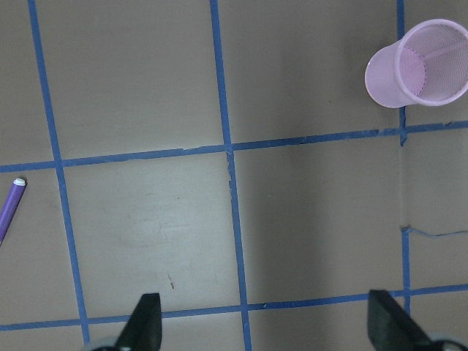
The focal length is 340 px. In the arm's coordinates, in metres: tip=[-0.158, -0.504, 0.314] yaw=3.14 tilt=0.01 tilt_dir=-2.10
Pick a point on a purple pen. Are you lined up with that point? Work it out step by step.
Purple pen: at (18, 186)
Going straight down, the gripper lands at: (244, 194)
Error right in the image ≈ -0.317 m
Error up in the image ≈ 0.020 m
Image right, in the arm's axes = (cos(yaw), sin(yaw)) = (cos(3.14), sin(3.14)) = (-1.000, 0.002)
Image up, in the arm's axes = (-sin(yaw), cos(yaw)) = (-0.002, -1.000)
Move = error right · image right + error up · image up = -0.317 · (-1.000, 0.002) + 0.020 · (-0.002, -1.000) = (0.317, -0.021) m
Target = tip + move = (-0.158, -0.504) + (0.317, -0.021) = (0.159, -0.525) m
Length of the move = √(0.317² + (-0.021)²) = 0.318 m
Lined up (within 0.02 m)? 0.318 ≥ 0.02, so no
